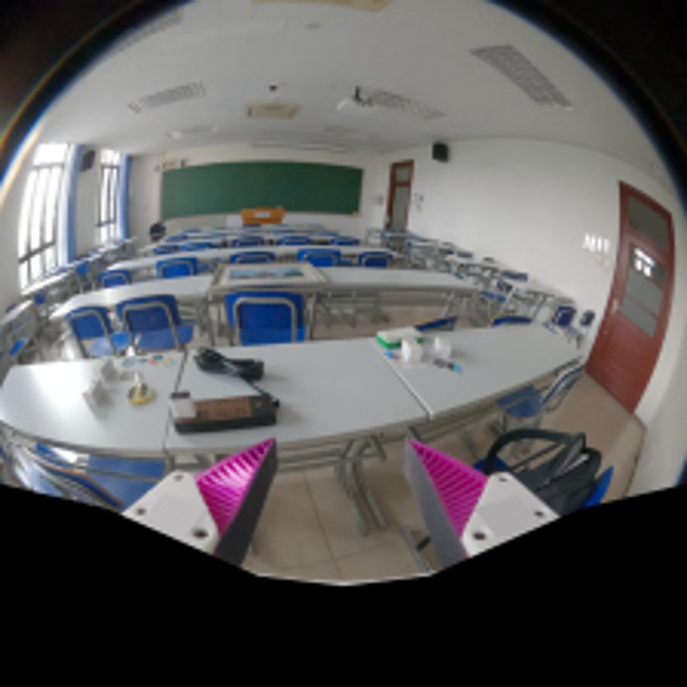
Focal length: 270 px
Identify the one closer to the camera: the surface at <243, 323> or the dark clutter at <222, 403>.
It looks like the dark clutter at <222, 403> is nearer.
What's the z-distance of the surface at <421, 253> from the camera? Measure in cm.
482.1 cm or so.
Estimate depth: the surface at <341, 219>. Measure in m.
I'd estimate 7.246 m.
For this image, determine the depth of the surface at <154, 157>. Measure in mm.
4195 mm, roughly.
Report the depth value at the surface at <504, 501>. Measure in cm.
Maybe 7.3 cm.
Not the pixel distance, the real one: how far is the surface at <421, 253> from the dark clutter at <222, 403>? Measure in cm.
~499.8 cm
